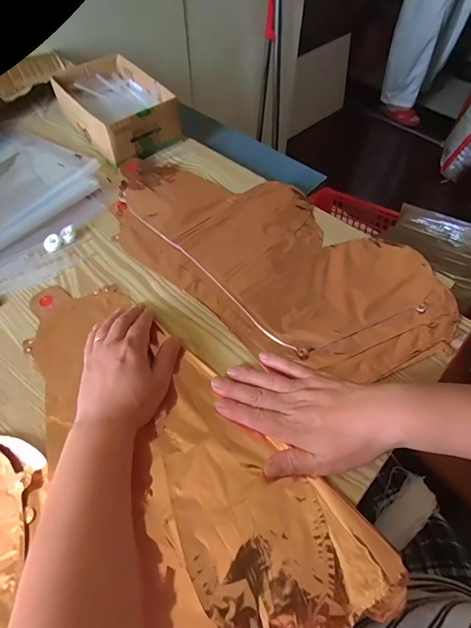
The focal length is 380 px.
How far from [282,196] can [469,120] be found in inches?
66.98

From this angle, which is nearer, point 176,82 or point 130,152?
point 130,152

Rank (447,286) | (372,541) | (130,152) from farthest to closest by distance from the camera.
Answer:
1. (130,152)
2. (447,286)
3. (372,541)

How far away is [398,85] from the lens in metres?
2.178

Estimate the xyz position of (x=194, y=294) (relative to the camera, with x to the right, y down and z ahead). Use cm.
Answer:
(-4.9, -2.4, 45.5)

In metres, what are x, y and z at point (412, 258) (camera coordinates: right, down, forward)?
(0.223, -0.070, 0.482)

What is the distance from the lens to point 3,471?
0.339 metres

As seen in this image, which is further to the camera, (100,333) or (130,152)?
(130,152)

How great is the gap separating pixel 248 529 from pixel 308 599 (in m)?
0.065

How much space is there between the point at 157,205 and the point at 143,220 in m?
0.030

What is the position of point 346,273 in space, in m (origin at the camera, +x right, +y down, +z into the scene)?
(0.137, -0.050, 0.475)

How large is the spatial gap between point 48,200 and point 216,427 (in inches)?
15.97

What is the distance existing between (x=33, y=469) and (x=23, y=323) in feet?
0.562

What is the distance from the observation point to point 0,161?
0.597m

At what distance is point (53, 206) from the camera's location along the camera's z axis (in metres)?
0.536

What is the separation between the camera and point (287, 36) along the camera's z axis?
1.309 meters

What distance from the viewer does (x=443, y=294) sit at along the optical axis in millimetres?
449

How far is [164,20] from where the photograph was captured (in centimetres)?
89.4

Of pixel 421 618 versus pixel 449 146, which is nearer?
pixel 421 618

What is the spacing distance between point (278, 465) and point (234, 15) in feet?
3.592

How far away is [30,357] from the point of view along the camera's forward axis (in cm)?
41.2

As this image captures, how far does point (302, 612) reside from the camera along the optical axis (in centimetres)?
28.6

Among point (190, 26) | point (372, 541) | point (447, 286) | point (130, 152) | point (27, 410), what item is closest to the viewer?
point (372, 541)
